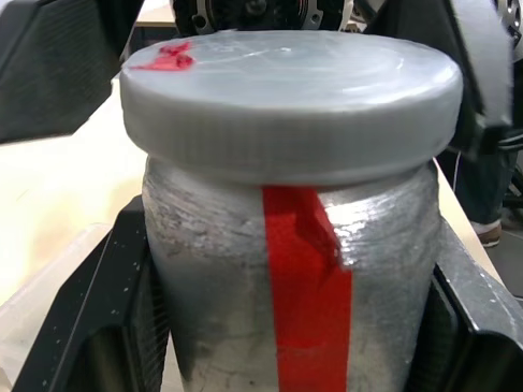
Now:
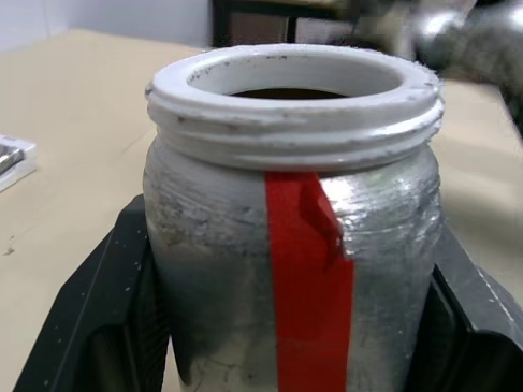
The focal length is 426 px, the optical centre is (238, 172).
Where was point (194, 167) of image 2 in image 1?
moved
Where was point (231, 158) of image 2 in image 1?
moved
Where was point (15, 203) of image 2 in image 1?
out of view
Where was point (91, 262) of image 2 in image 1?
on the gripper
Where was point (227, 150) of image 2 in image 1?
moved
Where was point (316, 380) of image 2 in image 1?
on the gripper
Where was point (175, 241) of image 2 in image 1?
on the gripper
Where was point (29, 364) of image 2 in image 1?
on the gripper
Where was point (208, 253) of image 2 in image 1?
on the gripper
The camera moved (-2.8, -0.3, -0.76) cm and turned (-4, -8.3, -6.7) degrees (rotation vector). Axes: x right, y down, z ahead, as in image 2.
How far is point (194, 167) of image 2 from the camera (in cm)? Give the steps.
In image 1: it moved, so can't triangulate
Depth by eye ≈ 5.9 cm
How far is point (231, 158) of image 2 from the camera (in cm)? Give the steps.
In image 1: it moved, so can't triangulate
Depth by eye ≈ 5.6 cm
